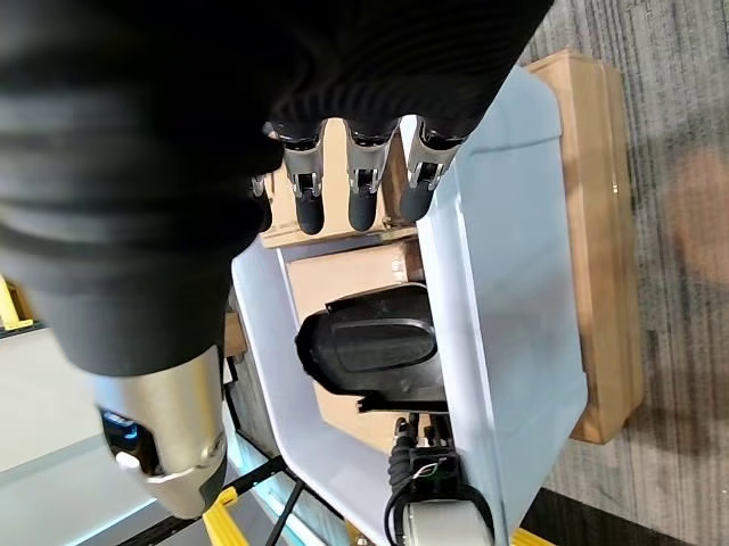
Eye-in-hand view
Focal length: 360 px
The spot at pixel (409, 520) has a depth from the camera of 26 cm.
Of the spot at pixel (551, 530) and the spot at pixel (586, 290), the one with the larger depth is the spot at pixel (551, 530).
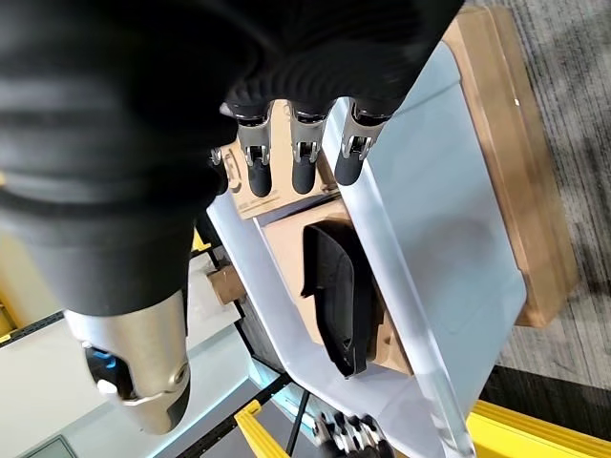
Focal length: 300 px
The spot at pixel (129, 378) has a depth from the camera of 7 cm.
Of the spot at pixel (368, 316) and the spot at pixel (409, 215), the one with the larger depth is the spot at pixel (368, 316).
